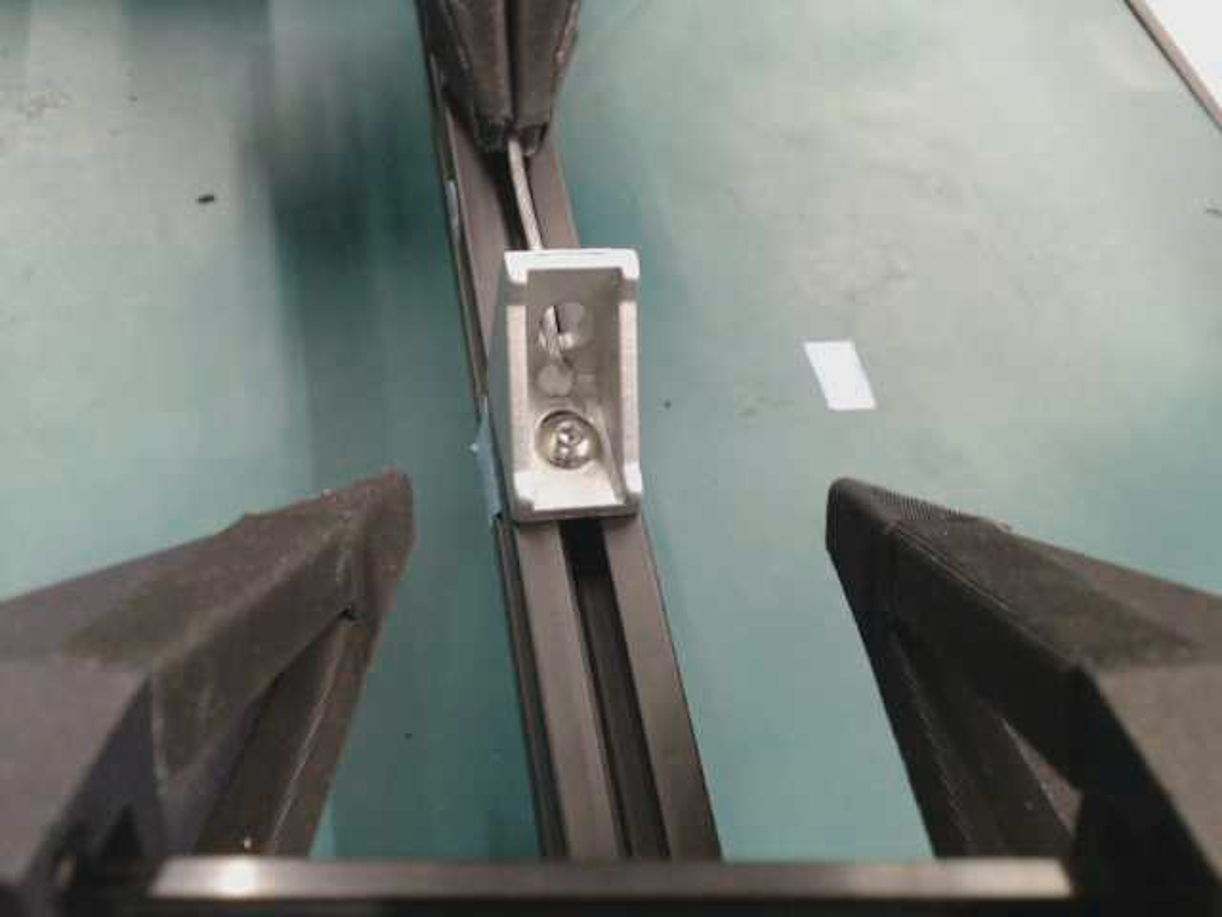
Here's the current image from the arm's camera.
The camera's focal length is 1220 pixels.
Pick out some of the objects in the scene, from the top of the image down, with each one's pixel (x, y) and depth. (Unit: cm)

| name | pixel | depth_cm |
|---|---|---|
| white paper piece | [844, 383] | 24.9 |
| silver metal bracket | [564, 411] | 18.2 |

